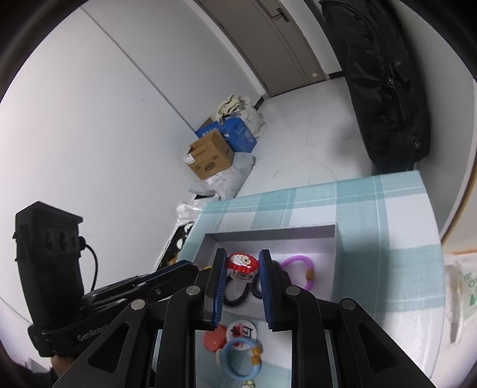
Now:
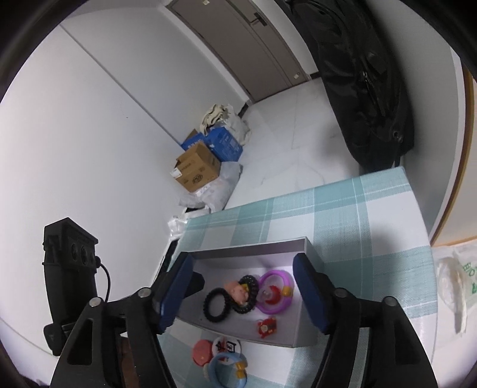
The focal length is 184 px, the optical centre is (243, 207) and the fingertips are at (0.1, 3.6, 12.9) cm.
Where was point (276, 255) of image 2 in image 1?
[301, 241]
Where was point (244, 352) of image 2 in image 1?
[260, 338]
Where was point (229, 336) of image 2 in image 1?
[246, 321]
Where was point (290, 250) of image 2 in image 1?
[318, 236]
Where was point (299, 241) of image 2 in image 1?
[329, 227]
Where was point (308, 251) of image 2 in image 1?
[337, 237]
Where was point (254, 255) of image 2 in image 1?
[278, 239]
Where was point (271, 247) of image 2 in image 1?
[297, 232]
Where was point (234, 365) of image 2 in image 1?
[250, 351]
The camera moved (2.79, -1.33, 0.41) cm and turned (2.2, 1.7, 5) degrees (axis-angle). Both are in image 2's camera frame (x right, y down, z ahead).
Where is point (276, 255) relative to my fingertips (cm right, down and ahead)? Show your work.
Same point in image 1: (301, 241)
Lens distortion: too large to triangulate
Estimated depth ~ 19.5 cm
Right of the camera ~ 3.6 cm
Down from the camera ~ 5.4 cm
Offset = (right, down, depth) - fingertips = (3.6, 5.4, 19.5) - (0.1, 3.6, 12.9) = (3.5, 1.8, 6.6) cm
Is that point where the fingertips would close? no
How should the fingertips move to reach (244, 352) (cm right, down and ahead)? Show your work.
Same point in image 1: (260, 338)
Lens distortion: too large to triangulate
Estimated depth ~ 16.8 cm
Right of the camera ~ 0.1 cm
Down from the camera ~ 17.3 cm
Offset = (right, down, depth) - fingertips = (0.1, 17.3, 16.8) - (0.1, 3.6, 12.9) = (0.0, 13.7, 3.9) cm
Is that point where the fingertips would close? no
